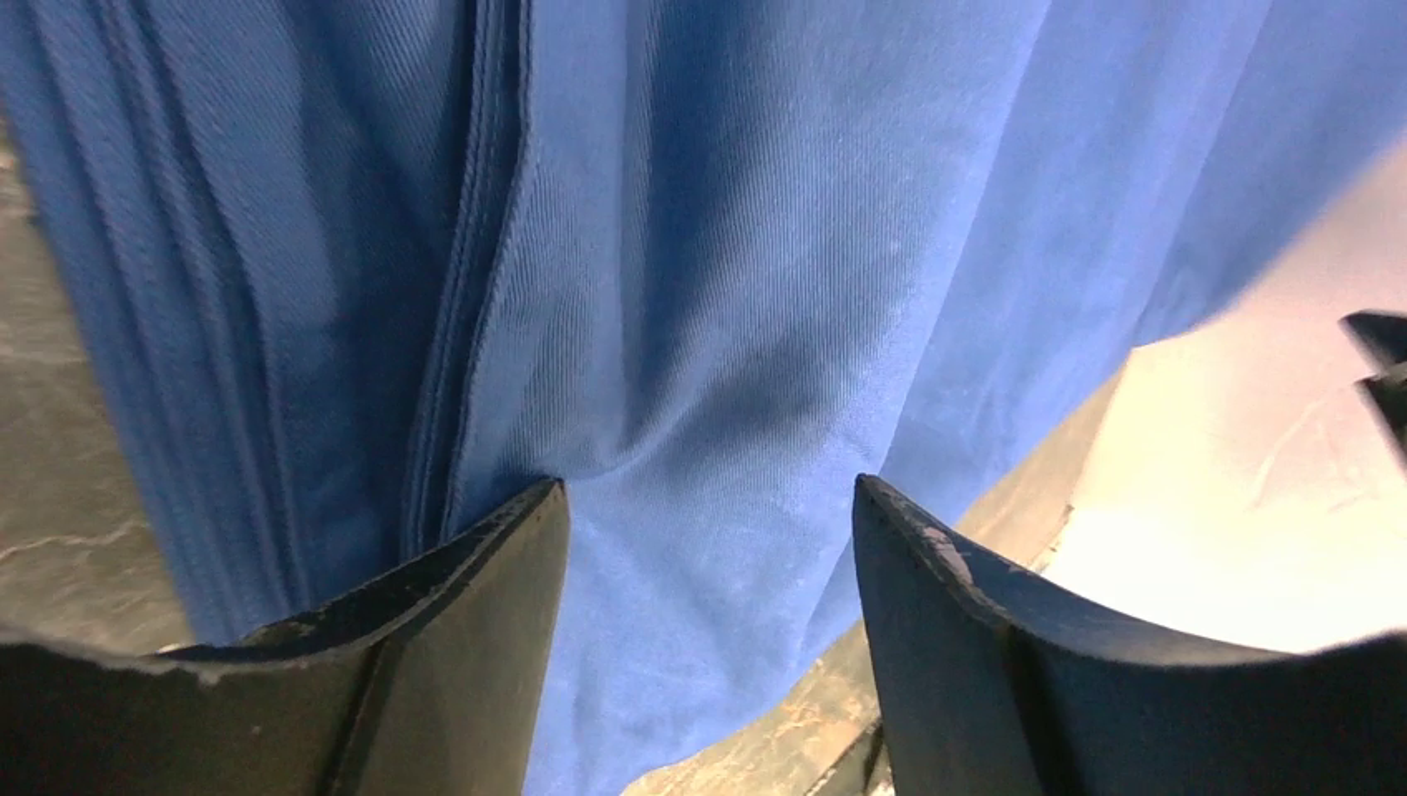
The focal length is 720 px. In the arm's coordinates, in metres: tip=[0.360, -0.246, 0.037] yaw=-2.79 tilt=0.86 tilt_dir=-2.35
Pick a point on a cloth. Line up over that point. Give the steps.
Cloth: at (701, 256)
Spot straight below the gripper: (663, 464)
Error right in the picture ≈ 0.007 m
Error up in the picture ≈ 0.048 m
Picture right, in the arm's axes = (cos(yaw), sin(yaw)) = (cos(-2.79), sin(-2.79)) = (-0.939, -0.344)
Picture up, in the arm's axes = (-sin(yaw), cos(yaw)) = (0.344, -0.939)
Move = error right × picture right + error up × picture up = 0.007 × (-0.939, -0.344) + 0.048 × (0.344, -0.939) = (0.010, -0.047) m
New position = tip + move = (0.360, -0.246) + (0.010, -0.047) = (0.370, -0.293) m
Distance to move = √(0.010² + (-0.047)²) = 0.048 m
Lined up before moving (within 0.02 m)? 0.048 ≥ 0.02, so no
